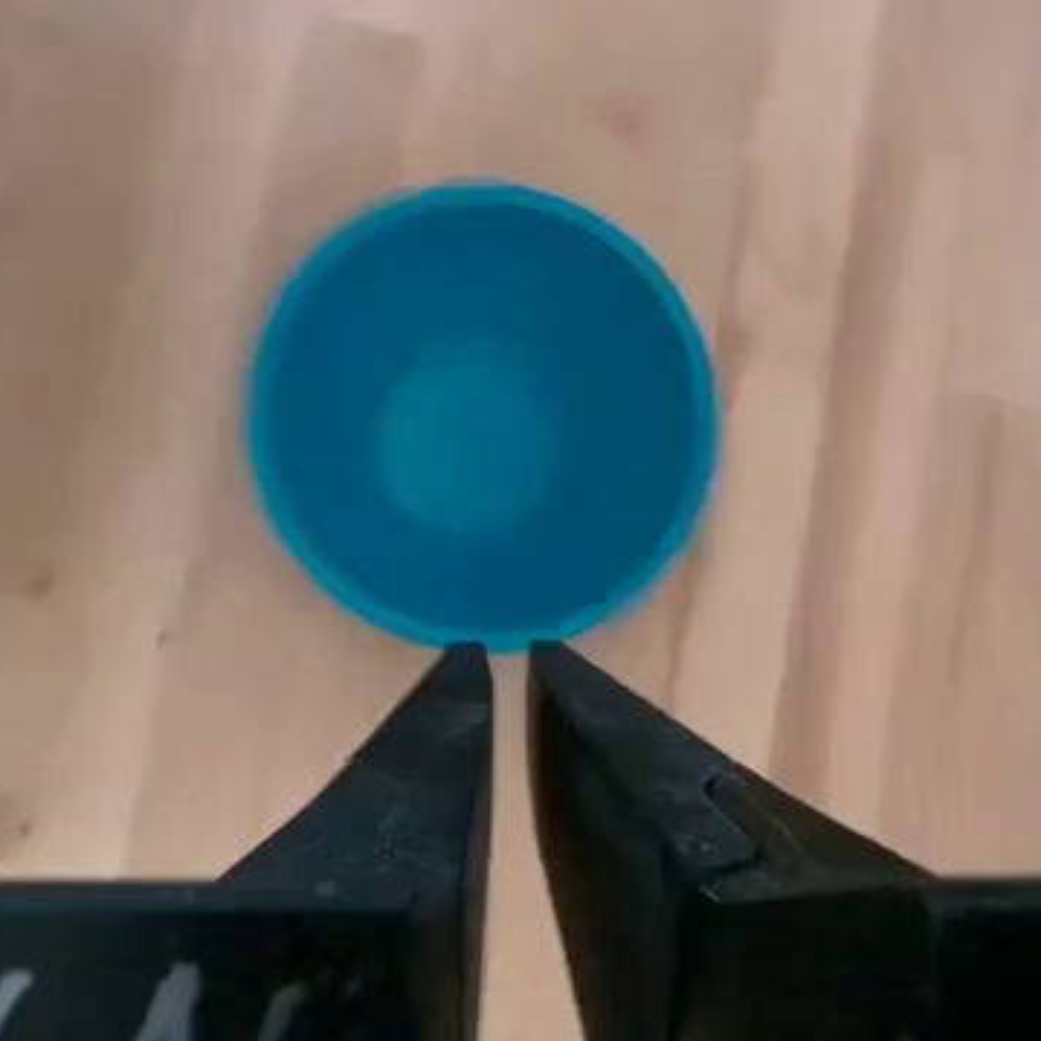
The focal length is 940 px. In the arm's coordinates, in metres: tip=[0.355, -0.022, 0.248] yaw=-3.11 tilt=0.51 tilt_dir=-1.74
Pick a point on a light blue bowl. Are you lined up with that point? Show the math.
Light blue bowl: at (482, 424)
Going straight down, the gripper lands at: (385, 678)
Error right in the image ≈ 0.037 m
Error up in the image ≈ 0.097 m
Image right, in the arm's axes = (cos(yaw), sin(yaw)) = (cos(-3.11), sin(-3.11)) = (-1.000, -0.032)
Image up, in the arm's axes = (-sin(yaw), cos(yaw)) = (0.032, -1.000)
Move = error right × image right + error up × image up = 0.037 × (-1.000, -0.032) + 0.097 × (0.032, -1.000) = (-0.034, -0.098) m
Target = tip + move = (0.355, -0.022) + (-0.034, -0.098) = (0.321, -0.120) m
Distance to move = √((-0.034)² + (-0.098)²) = 0.104 m
Lined up (within 0.02 m)? 0.104 ≥ 0.02, so no
